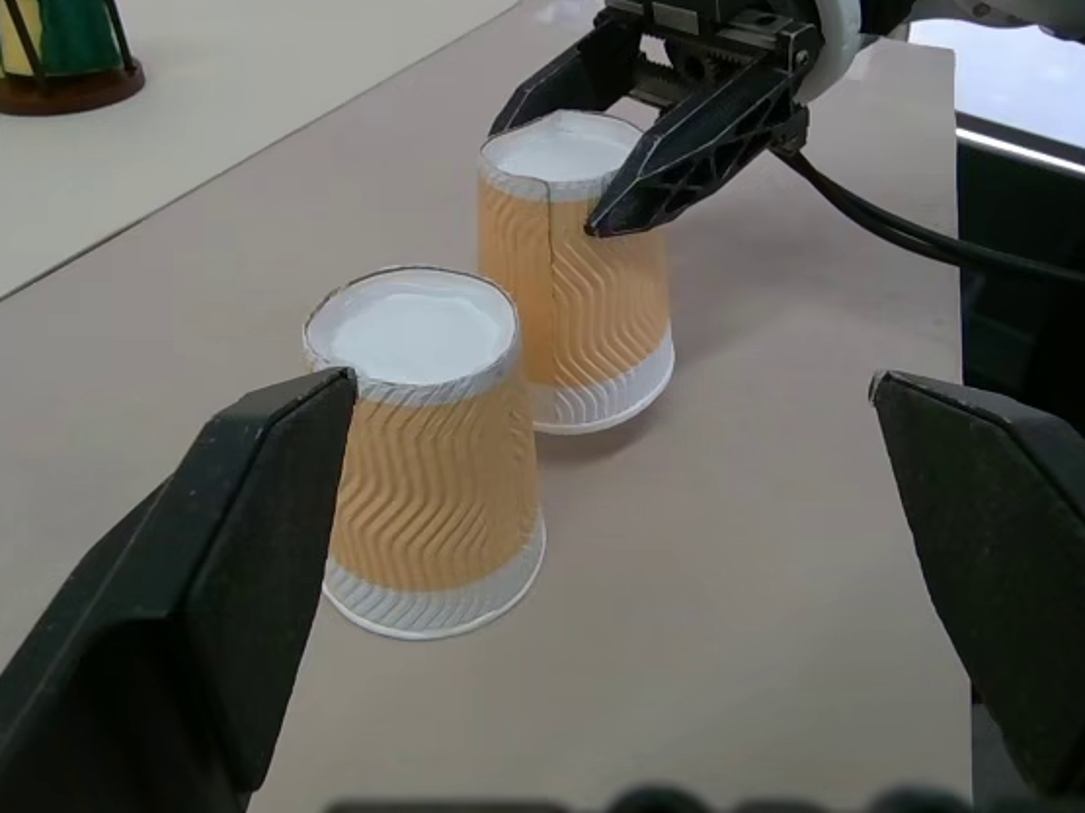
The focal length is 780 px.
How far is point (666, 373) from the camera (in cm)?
27.6
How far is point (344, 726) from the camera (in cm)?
19.7
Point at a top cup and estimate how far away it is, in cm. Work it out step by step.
Pixel: (590, 295)
Edges: (542, 119), (608, 426)
Size in pixels = √((608 - 542)² + (426 - 119)²) = 314 px
Actual size ≈ 10.2 cm
Distance from the camera = focal length × actual size / size in pixels = 780 × 10.2 / 314 = 25.3 cm
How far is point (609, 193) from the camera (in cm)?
21.6
